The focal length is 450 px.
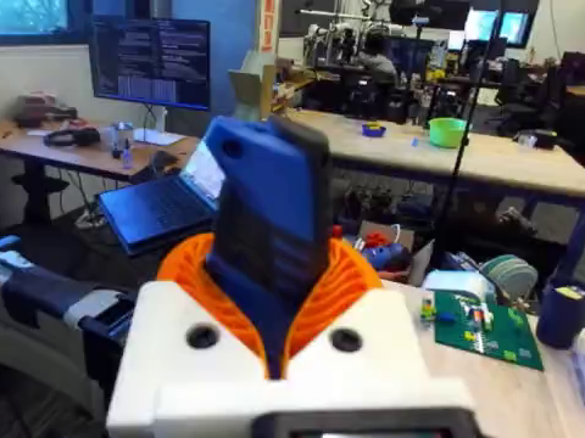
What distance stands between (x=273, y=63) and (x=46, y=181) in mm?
1357

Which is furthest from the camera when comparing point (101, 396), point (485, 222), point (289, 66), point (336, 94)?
point (289, 66)

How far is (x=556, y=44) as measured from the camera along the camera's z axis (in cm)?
579.0

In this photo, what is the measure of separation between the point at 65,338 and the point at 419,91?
4.450m

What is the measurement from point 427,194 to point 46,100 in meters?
2.450

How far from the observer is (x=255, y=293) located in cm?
14.9

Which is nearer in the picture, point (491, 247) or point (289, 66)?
point (491, 247)

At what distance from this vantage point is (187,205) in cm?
113.6

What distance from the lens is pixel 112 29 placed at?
1.867 meters

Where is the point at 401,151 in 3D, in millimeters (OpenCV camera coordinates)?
(538, -338, 2259)

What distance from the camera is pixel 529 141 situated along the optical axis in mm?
2617

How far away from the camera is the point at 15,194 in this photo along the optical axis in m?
2.182

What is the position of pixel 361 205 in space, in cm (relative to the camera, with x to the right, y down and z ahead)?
(43.4, -9.0, 287.8)

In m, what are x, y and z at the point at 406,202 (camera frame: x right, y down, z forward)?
(0.739, -0.109, 2.976)

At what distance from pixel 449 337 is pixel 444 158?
1605 millimetres

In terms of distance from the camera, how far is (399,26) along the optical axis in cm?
459.2

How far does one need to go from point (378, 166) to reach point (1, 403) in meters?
1.788

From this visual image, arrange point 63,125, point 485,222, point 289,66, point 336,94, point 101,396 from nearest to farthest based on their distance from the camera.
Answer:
point 101,396 → point 63,125 → point 485,222 → point 336,94 → point 289,66

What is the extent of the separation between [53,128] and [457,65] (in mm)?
4036

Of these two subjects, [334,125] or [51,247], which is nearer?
[51,247]

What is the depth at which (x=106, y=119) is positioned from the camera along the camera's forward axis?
114.37 inches

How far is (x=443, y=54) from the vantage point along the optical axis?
459.4cm

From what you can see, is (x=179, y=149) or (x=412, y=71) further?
(x=412, y=71)
